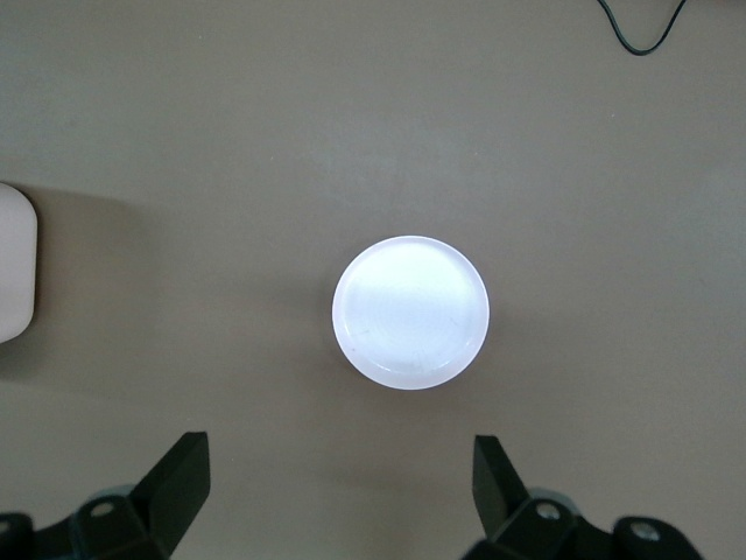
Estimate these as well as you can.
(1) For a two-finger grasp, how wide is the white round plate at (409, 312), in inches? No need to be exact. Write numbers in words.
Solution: Seven inches.
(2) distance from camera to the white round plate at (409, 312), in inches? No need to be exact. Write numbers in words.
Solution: Twenty-one inches.
